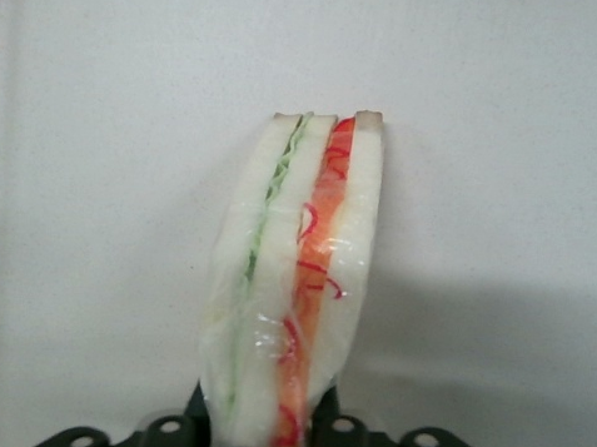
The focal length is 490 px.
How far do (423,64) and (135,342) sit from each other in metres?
0.177

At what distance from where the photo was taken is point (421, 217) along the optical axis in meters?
0.209

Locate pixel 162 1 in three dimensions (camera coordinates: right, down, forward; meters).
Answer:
(-0.059, -0.095, 0.211)

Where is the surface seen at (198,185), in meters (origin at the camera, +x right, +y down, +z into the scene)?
(-0.044, -0.016, 0.215)

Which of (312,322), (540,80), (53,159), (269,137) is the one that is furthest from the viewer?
(53,159)

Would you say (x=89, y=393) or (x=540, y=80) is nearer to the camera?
(x=540, y=80)

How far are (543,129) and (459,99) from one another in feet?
0.122

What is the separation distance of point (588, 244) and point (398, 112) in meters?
0.099

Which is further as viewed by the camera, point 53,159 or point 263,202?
point 53,159

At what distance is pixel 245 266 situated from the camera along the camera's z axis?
0.417 feet

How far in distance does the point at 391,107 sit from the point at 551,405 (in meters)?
0.148

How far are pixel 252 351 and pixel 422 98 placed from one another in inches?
5.33

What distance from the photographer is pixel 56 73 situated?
21.7 centimetres

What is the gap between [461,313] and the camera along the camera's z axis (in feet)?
0.688

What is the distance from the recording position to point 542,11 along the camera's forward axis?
19.8 cm

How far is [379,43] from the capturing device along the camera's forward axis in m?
0.205

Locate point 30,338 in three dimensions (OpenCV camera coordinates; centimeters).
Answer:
(-12.5, 5.4, 22.7)

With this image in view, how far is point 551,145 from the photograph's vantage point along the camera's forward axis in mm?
201

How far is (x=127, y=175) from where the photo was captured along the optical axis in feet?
0.714

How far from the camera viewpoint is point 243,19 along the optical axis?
0.684 feet

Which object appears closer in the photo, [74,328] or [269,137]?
[269,137]

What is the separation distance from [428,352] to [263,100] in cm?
13.2

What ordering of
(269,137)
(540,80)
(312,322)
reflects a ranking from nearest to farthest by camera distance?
(312,322), (269,137), (540,80)
